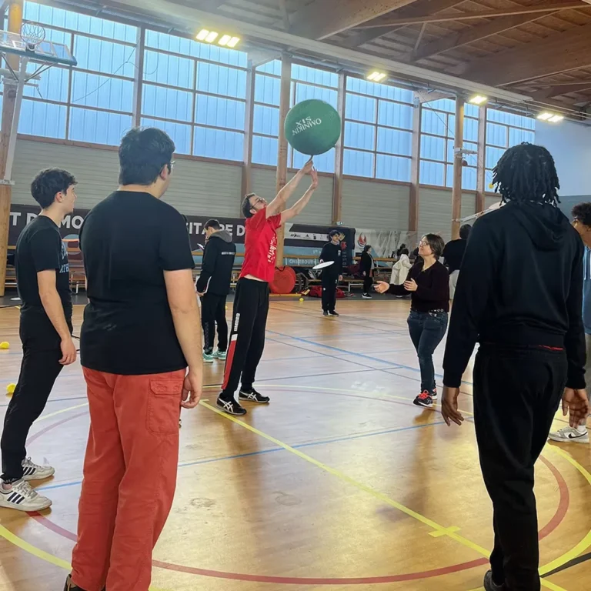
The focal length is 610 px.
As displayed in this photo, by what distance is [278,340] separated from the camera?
8.29 m

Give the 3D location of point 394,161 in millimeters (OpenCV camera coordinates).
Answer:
(3442, -4647, 21266)

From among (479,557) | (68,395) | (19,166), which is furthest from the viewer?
(19,166)

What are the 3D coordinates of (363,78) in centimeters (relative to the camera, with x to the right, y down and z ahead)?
(223, -711, 2005)

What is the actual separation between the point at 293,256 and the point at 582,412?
16227 millimetres

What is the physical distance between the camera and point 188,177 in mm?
17391

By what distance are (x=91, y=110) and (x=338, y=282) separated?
8.42 metres

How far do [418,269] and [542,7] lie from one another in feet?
34.7

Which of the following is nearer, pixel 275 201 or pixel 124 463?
pixel 124 463

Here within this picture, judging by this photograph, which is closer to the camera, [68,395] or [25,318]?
[25,318]

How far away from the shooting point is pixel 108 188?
16250 millimetres

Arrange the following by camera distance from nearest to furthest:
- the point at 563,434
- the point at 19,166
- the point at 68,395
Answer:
the point at 563,434
the point at 68,395
the point at 19,166

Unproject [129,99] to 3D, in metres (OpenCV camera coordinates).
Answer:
(-4.48, -5.29, 16.52)

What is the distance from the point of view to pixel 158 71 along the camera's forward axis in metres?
16.8

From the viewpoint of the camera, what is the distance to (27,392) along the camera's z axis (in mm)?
2777

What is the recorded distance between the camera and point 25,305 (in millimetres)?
2824

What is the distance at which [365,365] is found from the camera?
6754 millimetres

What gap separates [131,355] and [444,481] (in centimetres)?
213

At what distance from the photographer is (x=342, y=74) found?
1956 centimetres

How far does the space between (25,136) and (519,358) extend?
50.8 ft

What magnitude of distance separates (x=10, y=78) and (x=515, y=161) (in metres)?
12.3

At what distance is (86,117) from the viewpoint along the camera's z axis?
16.0 meters

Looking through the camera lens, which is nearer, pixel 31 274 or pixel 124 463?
pixel 124 463
